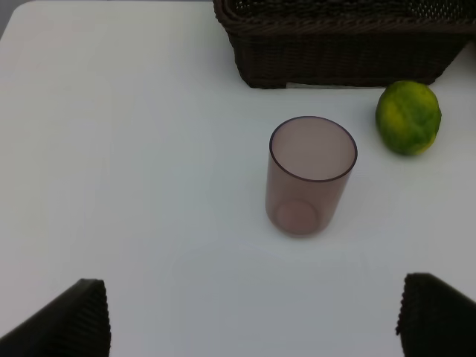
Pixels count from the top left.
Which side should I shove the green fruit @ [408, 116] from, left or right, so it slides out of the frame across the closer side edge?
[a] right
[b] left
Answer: [b]
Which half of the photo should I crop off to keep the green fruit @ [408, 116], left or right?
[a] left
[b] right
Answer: [a]
